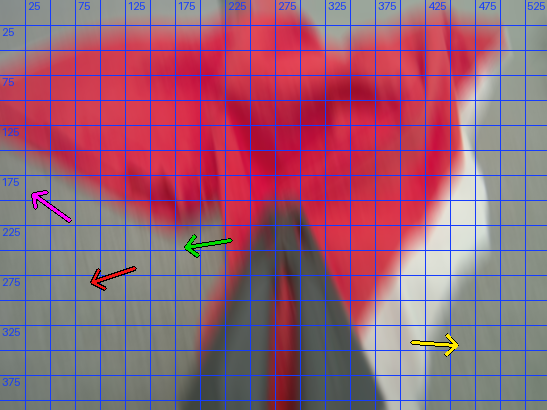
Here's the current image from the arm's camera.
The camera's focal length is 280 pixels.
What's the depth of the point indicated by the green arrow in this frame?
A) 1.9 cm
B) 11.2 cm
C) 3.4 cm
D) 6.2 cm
B

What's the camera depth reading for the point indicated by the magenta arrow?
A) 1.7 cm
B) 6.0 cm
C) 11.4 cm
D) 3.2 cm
C

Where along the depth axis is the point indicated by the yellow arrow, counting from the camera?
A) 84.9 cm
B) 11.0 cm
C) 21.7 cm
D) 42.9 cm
B

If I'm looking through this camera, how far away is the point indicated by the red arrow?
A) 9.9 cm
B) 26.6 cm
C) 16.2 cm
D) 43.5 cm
A

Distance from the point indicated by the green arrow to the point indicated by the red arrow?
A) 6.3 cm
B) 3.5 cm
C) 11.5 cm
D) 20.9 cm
B

